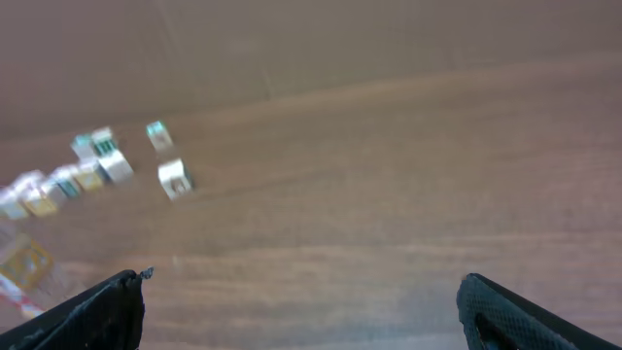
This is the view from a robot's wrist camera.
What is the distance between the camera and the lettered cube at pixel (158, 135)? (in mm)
around 513 mm

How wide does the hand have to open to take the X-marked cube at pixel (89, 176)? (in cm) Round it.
around 4 cm

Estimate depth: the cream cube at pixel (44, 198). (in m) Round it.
around 0.42 m

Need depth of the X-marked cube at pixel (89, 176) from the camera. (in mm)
around 456 mm

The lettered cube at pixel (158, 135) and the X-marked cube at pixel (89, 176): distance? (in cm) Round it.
around 11 cm

